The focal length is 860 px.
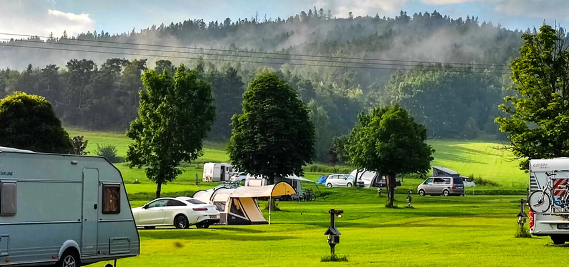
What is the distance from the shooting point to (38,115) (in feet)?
185

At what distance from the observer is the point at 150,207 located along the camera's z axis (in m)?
40.3

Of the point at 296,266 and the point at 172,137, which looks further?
the point at 172,137

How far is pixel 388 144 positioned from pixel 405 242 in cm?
3438

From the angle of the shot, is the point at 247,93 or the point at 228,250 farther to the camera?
the point at 247,93

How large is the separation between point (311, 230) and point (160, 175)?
1332cm

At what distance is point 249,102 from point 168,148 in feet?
38.7

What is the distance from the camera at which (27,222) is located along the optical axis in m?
17.0

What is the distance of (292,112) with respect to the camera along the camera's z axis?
196ft

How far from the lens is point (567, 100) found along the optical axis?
34.9 metres

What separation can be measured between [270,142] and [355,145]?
509 inches

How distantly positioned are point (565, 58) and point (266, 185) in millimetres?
20260

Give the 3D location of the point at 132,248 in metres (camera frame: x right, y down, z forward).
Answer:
(-3.42, 2.59, 19.75)

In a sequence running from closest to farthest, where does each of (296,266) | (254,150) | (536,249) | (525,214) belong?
(296,266)
(536,249)
(525,214)
(254,150)

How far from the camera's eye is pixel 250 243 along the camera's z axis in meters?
31.0

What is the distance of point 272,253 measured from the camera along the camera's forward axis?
25.8m

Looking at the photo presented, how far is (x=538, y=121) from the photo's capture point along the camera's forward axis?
34809 millimetres

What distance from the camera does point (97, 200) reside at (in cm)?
1878

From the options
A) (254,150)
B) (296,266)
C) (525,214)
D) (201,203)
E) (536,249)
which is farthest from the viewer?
(254,150)

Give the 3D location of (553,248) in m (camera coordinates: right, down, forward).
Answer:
(7.97, 3.44, 25.29)

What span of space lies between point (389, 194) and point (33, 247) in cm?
4599

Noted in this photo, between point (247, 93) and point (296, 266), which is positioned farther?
point (247, 93)

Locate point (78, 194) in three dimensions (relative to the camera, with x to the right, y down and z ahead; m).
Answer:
(-4.29, 1.27, 18.34)
